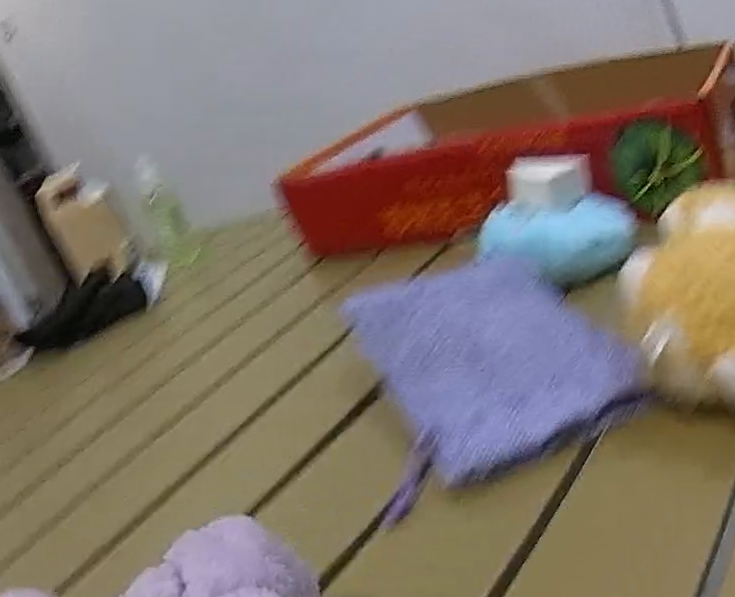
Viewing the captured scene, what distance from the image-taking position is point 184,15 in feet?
7.314

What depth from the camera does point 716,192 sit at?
0.262 meters

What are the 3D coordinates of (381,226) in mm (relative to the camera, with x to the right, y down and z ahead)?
(11, -52, 533)

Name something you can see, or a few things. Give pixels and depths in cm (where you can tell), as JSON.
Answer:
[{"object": "lilac plush", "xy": [195, 595]}, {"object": "red box", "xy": [450, 195], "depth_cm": 48.9}]

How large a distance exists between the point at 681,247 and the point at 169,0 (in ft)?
7.645

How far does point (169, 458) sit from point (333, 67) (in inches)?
71.74

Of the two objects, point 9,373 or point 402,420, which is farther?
point 9,373

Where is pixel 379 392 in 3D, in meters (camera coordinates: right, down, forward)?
(0.006, 0.043, 0.343)

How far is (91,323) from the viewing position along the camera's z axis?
0.659m

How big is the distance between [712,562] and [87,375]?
48.3 centimetres

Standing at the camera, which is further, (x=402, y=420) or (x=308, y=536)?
(x=402, y=420)

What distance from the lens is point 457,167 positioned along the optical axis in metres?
0.475

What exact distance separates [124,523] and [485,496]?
16.7 centimetres

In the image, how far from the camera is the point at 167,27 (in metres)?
2.300

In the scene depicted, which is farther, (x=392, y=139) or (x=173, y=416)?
(x=392, y=139)

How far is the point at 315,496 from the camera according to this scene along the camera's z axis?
0.916 feet

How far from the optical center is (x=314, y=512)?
26.9 cm

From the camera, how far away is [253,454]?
32.8cm
